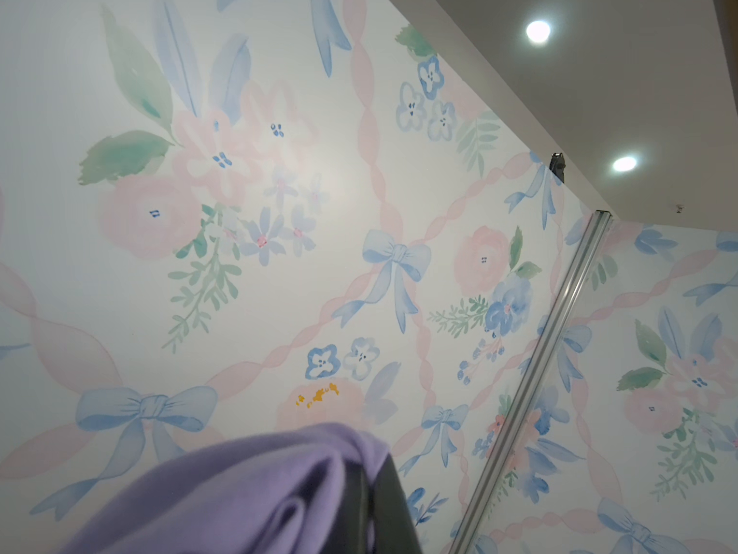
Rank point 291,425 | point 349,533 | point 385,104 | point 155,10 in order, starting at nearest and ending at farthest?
point 349,533 < point 155,10 < point 385,104 < point 291,425

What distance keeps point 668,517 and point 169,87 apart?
3.276ft

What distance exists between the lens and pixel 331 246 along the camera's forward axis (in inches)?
18.78

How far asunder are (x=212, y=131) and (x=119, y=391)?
0.299 m

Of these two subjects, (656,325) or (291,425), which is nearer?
(291,425)

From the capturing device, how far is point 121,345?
1.200 feet

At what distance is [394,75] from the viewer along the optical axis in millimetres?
464

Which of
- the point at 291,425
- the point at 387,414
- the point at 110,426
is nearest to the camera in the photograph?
the point at 110,426

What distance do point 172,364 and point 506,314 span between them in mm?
651

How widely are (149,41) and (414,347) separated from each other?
1.775 feet

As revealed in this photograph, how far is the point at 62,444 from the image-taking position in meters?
0.356

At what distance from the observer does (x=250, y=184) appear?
1.314 ft

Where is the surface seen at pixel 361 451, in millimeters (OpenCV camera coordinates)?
(-2, 46, 90)

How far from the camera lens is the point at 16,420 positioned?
1.085 feet

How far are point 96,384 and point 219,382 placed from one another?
5.05 inches

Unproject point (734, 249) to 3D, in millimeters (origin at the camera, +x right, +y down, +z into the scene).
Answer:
(700, -49, 619)

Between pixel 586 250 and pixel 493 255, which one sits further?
pixel 586 250

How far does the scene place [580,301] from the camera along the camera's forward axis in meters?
0.800

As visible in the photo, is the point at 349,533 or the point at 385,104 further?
the point at 385,104

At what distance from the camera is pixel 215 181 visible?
37.9cm

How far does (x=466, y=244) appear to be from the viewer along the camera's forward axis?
2.030 ft

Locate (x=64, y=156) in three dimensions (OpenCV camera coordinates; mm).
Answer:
(-286, -106, 308)

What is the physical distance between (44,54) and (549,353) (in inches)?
38.22
